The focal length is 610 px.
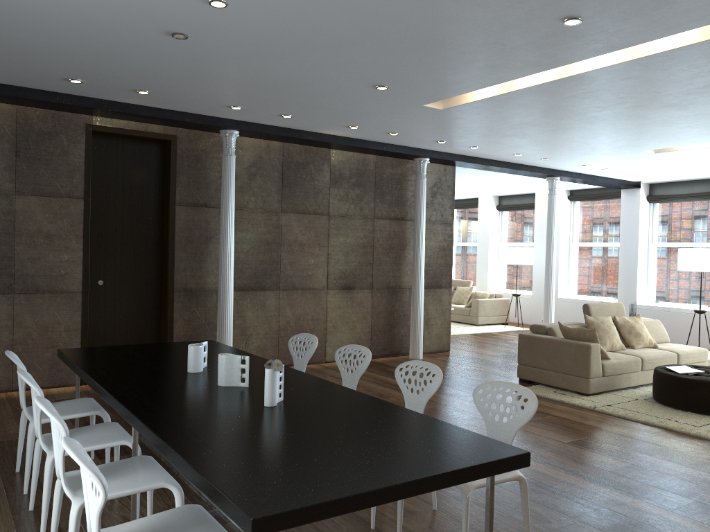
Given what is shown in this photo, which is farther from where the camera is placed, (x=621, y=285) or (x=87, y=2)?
(x=621, y=285)

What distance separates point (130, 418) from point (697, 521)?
3.20 m

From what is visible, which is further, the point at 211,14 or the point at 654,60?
the point at 654,60

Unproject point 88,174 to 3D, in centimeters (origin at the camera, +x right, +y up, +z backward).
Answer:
(-285, 98, -658)

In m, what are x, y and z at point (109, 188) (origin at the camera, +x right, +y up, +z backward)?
(-2.76, 0.87, -6.93)

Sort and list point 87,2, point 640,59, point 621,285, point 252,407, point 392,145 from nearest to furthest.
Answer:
1. point 252,407
2. point 87,2
3. point 640,59
4. point 392,145
5. point 621,285

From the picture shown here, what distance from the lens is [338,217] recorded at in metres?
8.38

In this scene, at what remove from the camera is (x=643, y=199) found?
11.8 metres

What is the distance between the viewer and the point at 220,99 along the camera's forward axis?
6.11 metres

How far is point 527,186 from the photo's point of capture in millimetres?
12847

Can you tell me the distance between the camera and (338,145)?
7.93 m

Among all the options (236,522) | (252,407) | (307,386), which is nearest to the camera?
(236,522)

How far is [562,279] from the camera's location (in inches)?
523

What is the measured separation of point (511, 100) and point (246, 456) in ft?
15.2

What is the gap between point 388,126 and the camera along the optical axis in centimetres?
719

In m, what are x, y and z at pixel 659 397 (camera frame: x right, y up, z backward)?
(3.15, -1.37, -6.38)

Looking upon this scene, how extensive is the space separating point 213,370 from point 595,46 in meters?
3.42

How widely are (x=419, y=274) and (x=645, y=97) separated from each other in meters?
4.02

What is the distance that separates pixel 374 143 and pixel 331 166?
2.14 feet

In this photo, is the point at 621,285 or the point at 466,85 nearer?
the point at 466,85

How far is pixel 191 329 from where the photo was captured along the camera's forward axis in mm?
7276

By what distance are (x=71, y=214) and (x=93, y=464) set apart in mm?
5151

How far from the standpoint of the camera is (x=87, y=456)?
6.60ft
